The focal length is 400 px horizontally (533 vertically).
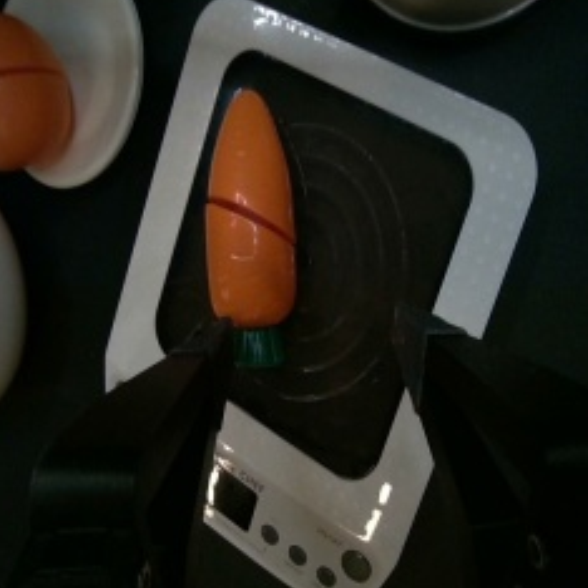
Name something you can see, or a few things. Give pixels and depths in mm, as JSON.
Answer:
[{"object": "orange carrot", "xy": [250, 194], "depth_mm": 163}, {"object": "white kitchen scale", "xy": [451, 265], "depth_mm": 159}]

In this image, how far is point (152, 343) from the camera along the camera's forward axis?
196 millimetres

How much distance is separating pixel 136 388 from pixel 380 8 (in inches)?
6.48

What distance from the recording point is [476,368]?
9.5cm

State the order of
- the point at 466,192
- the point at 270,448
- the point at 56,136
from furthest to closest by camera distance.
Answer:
the point at 56,136, the point at 270,448, the point at 466,192

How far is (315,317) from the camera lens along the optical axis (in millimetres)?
179

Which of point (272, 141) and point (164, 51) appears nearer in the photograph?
point (272, 141)

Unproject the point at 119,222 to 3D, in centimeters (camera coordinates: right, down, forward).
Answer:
(-10.2, -3.1, 23.0)

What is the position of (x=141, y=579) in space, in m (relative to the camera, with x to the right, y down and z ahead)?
(-0.028, 0.040, 0.073)

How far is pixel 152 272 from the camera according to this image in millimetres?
194

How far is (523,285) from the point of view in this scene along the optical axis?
6.77 inches

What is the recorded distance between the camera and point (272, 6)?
201mm

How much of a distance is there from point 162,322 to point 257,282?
0.061 meters

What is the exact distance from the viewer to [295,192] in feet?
0.585

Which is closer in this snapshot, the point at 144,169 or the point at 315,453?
the point at 315,453

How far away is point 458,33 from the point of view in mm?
175

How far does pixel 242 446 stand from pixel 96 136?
156mm

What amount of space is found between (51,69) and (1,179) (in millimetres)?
87
